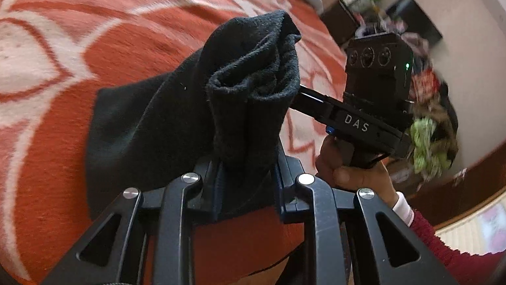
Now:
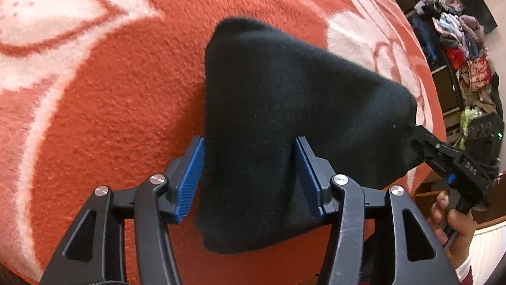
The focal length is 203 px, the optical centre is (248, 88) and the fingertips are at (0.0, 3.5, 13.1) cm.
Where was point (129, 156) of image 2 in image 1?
[79, 176]
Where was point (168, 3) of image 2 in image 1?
[101, 68]
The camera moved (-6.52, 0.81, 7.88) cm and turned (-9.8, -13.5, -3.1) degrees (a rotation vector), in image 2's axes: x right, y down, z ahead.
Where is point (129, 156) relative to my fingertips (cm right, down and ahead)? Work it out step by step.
Same point in image 1: (79, 176)
Lens distortion: too large to triangulate
Depth by eye ≈ 12.7 cm
Right of the camera ≈ -9.0 cm
Down from the camera ≈ 5.1 cm
Offset = (right, down, depth) − fingertips = (-9.0, 5.1, 12.7) − (0.0, 3.5, 13.1) = (-9.0, 1.6, -0.4) cm
Between the fingers? no
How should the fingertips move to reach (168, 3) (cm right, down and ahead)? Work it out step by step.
Same point in image 1: (101, 68)
Lens distortion: too large to triangulate
Depth by eye ≈ 19.6 cm
Right of the camera ≈ -8.8 cm
Down from the camera ≈ -9.3 cm
Offset = (right, down, depth) − fingertips = (-8.8, -9.3, 19.6) − (0.0, 3.5, 13.1) = (-8.8, -12.8, 6.5) cm
Between the fingers? no
